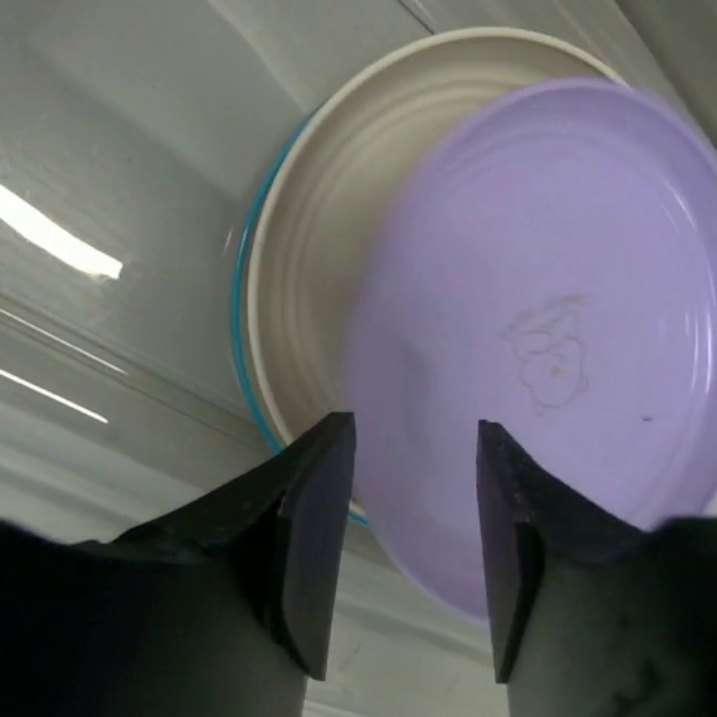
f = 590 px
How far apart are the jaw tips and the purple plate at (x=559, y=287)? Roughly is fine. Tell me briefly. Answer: The purple plate is 0.08 m away.
